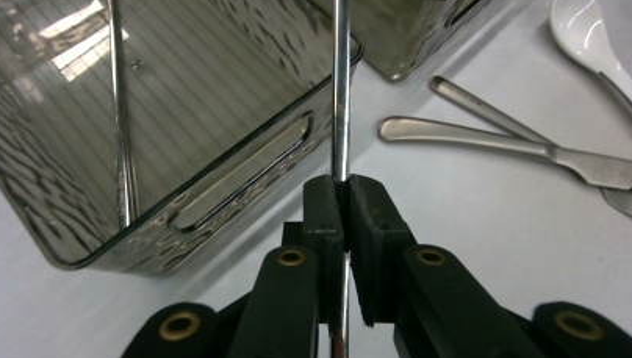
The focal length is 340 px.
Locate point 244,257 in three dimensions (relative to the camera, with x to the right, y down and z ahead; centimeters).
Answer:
(-4.2, 4.6, 19.8)

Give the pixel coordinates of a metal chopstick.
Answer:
(340,86)

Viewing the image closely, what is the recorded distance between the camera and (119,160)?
0.690ft

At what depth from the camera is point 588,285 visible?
0.204m

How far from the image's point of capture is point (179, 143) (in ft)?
0.711

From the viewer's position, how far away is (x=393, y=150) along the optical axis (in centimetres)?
22.5

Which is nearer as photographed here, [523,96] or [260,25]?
[260,25]

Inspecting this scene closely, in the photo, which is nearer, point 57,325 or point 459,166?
point 57,325

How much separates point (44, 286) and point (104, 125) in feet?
0.331

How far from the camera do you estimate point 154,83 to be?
0.229m

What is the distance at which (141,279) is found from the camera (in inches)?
7.46

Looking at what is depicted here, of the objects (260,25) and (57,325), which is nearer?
(57,325)

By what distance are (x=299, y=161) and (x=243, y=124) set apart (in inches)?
1.87

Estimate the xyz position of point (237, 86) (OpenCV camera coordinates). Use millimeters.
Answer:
(-54, -63, 232)

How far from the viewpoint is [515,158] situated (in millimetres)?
228

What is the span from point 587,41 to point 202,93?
0.934 ft

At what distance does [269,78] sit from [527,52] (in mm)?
196

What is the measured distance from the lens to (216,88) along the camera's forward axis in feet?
0.757
